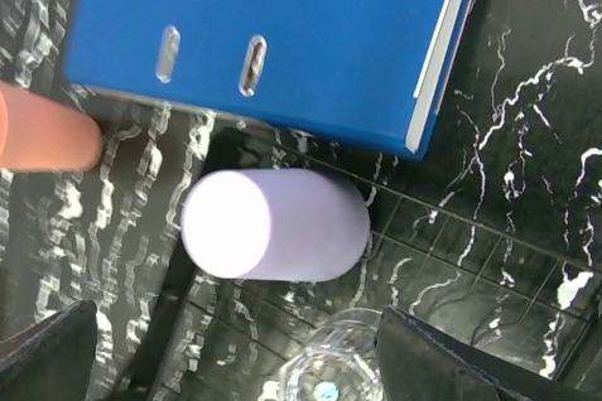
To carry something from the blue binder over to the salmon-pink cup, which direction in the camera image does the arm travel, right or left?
left
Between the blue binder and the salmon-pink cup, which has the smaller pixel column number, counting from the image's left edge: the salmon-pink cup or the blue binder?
the salmon-pink cup
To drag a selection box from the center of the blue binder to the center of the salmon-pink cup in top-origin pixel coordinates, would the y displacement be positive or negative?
positive
